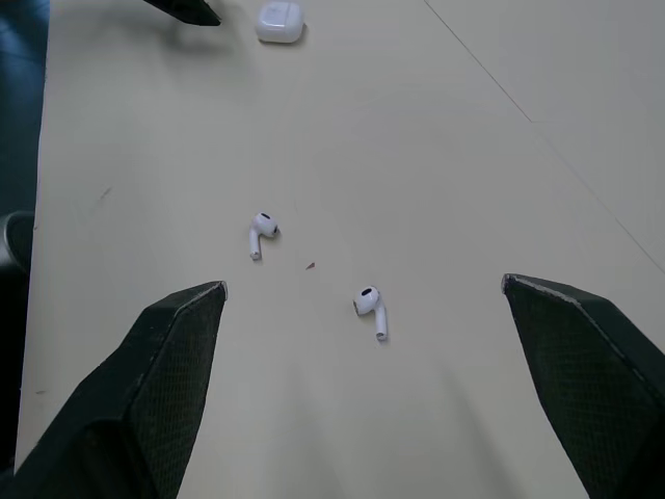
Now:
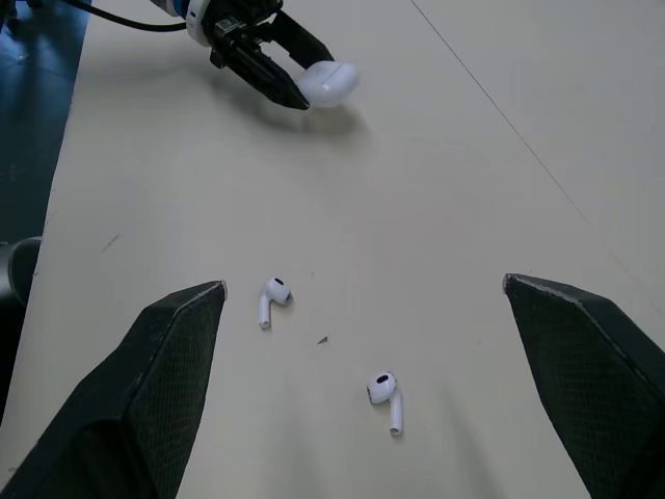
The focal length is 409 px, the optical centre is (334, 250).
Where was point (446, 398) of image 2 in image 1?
[426, 306]
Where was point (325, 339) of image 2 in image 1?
[312, 265]
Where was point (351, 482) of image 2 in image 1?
[344, 380]
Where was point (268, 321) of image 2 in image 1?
[259, 252]
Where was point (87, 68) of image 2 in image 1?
[58, 33]
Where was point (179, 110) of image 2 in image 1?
[155, 69]
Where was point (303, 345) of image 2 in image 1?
[293, 271]
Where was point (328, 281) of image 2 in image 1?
[312, 214]
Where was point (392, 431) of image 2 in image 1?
[378, 336]
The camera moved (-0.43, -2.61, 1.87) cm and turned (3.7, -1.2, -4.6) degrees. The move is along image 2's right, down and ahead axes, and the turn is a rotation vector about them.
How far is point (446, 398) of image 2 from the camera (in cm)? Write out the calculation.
Match in image 1: (426, 306)
Lens distortion: small
With the camera's turn undone = (426, 306) rotated by (-3.7, 1.2, 4.6) degrees = (430, 341)
Parallax in y = 341 - 398 = -57 px
Pixels from centre = 341 - 250 = 91 px
Depth = (focal length * move down - pixels from centre * move ahead) / parallax = (409 * (-2.61) - 91 * 1.87) / (-57) = (-1067.49 - 170.17) / (-57) = -1237.66 / (-57) = 21.7 cm
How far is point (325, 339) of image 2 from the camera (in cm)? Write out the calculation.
Match in image 1: (312, 265)
Lens distortion: small
With the camera's turn undone = (312, 265) rotated by (-3.7, 1.2, 4.6) degrees = (318, 290)
Parallax in y = 290 - 339 = -49 px
Pixels from centre = 290 - 250 = 40 px
Depth = (focal length * move down - pixels from centre * move ahead) / parallax = (409 * (-2.61) - 40 * 1.87) / (-49) = (-1067.49 - 74.8) / (-49) = -1142.29 / (-49) = 23.3 cm
